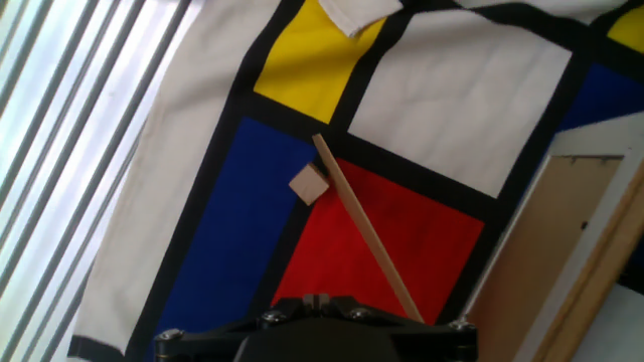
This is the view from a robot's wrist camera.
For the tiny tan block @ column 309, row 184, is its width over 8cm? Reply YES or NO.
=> NO.
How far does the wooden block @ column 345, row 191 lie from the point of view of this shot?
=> 41.3cm.
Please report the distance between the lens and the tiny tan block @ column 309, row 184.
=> 43.8cm.
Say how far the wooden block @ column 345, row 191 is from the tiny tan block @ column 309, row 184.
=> 4.2cm.
